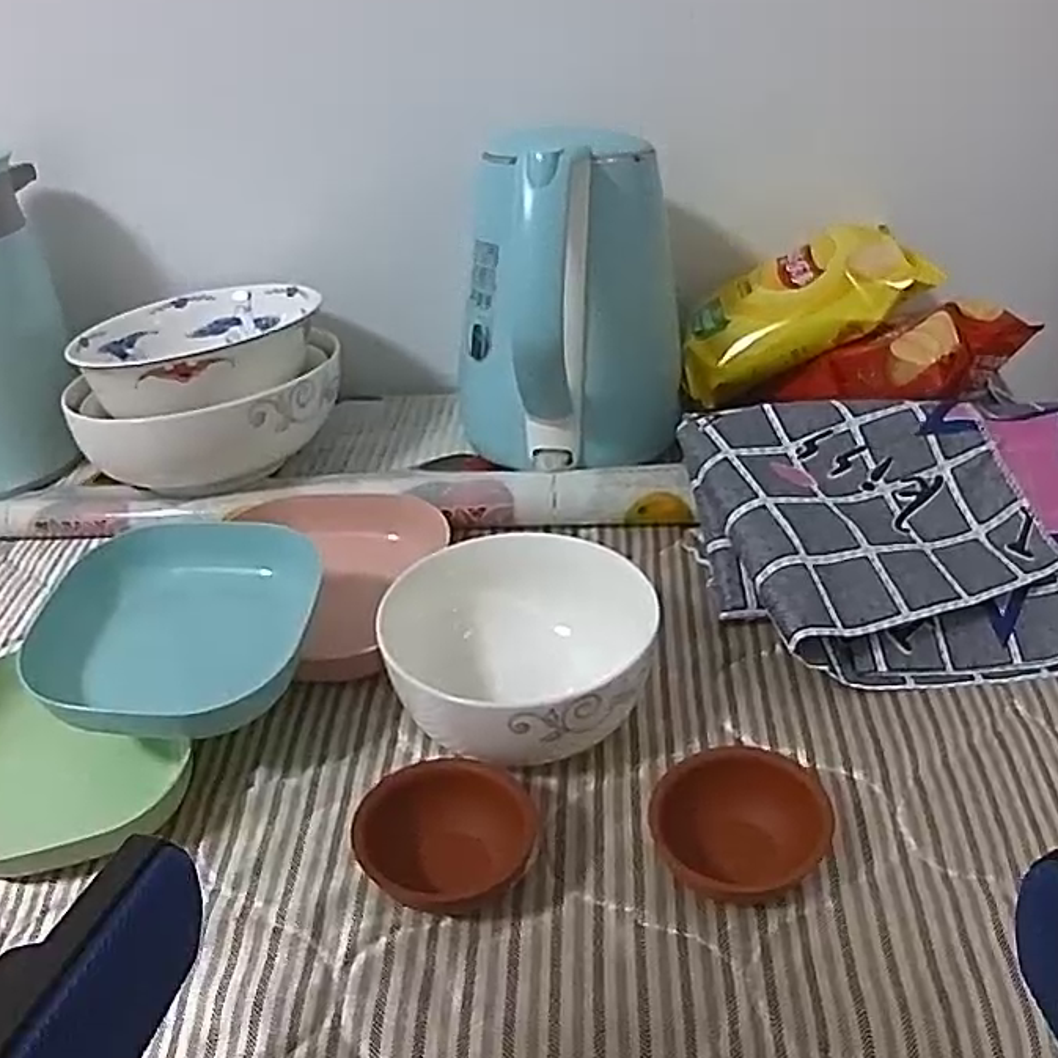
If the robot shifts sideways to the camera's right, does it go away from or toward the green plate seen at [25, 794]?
away from

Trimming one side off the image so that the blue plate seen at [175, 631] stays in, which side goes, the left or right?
right

